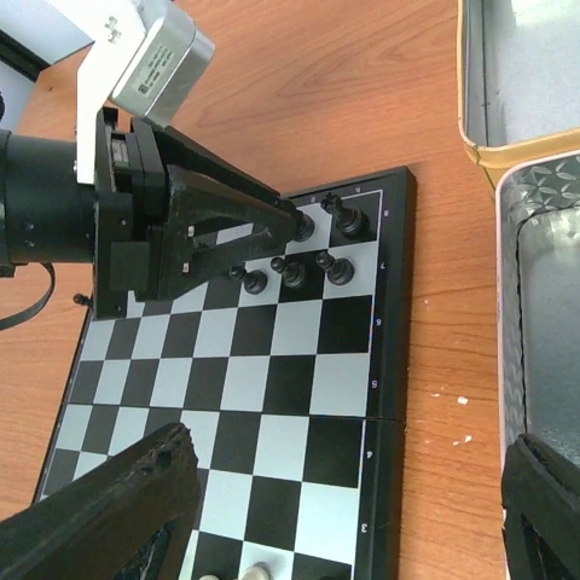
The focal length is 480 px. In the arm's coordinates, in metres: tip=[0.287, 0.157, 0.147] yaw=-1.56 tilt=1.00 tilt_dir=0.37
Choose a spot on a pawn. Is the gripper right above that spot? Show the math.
Pawn: at (338, 268)
Where the gripper would land: (509, 475)
Error right in the picture ≈ -0.072 m
Error up in the picture ≈ 0.106 m
Picture right, in the arm's axes = (cos(yaw), sin(yaw)) = (cos(-1.56), sin(-1.56)) = (0.011, -1.000)
Picture up, in the arm's axes = (-sin(yaw), cos(yaw)) = (1.000, 0.011)
Move = error right × picture right + error up × picture up = -0.072 × (0.011, -1.000) + 0.106 × (1.000, 0.011) = (0.105, 0.073) m
New position = tip + move = (0.287, 0.157) + (0.105, 0.073) = (0.392, 0.230) m
Distance to move = √(0.105² + 0.073²) = 0.128 m
Lined up (within 0.02 m)? 0.128 ≥ 0.02, so no
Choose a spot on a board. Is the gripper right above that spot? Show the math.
Board: at (284, 380)
Where the gripper would land: (509, 475)
Error right in the picture ≈ -0.111 m
Error up in the picture ≈ 0.051 m
Picture right, in the arm's axes = (cos(yaw), sin(yaw)) = (cos(-1.56), sin(-1.56)) = (0.011, -1.000)
Picture up, in the arm's axes = (-sin(yaw), cos(yaw)) = (1.000, 0.011)
Move = error right × picture right + error up × picture up = -0.111 × (0.011, -1.000) + 0.051 × (1.000, 0.011) = (0.050, 0.112) m
New position = tip + move = (0.287, 0.157) + (0.050, 0.112) = (0.337, 0.269) m
Distance to move = √(0.050² + 0.112²) = 0.123 m
Lined up (within 0.02 m)? 0.123 ≥ 0.02, so no
